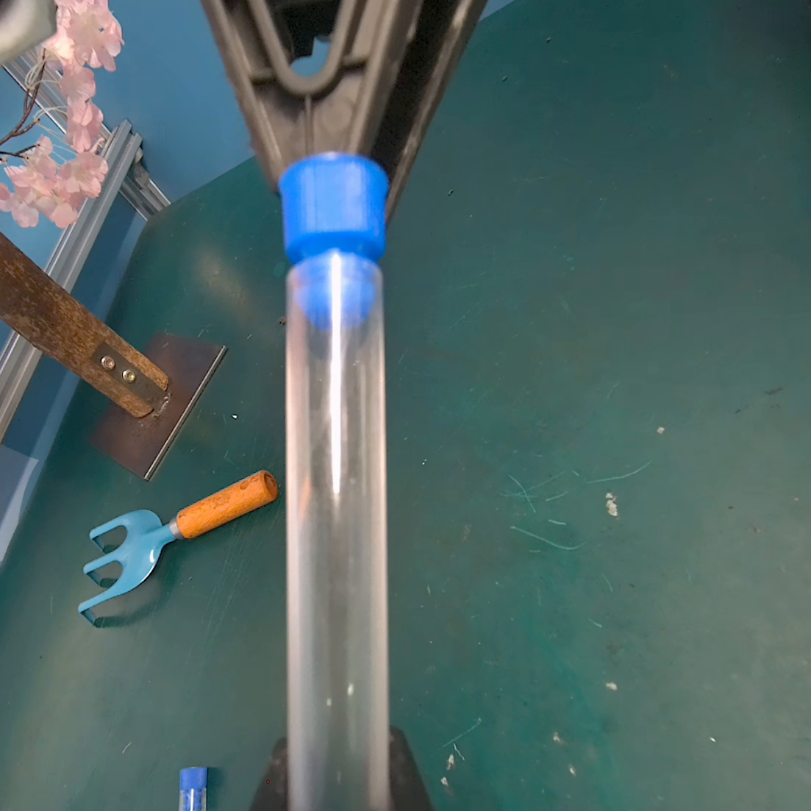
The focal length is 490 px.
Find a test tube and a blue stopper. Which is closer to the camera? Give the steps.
Test tube: pixel (191, 776), depth ~ 28.2 cm
Blue stopper: pixel (319, 212), depth ~ 6.6 cm
Depths: 6.6 < 28.2
Closer to the camera: blue stopper
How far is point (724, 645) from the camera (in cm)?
19.5
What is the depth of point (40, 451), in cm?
54.3
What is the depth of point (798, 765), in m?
0.17
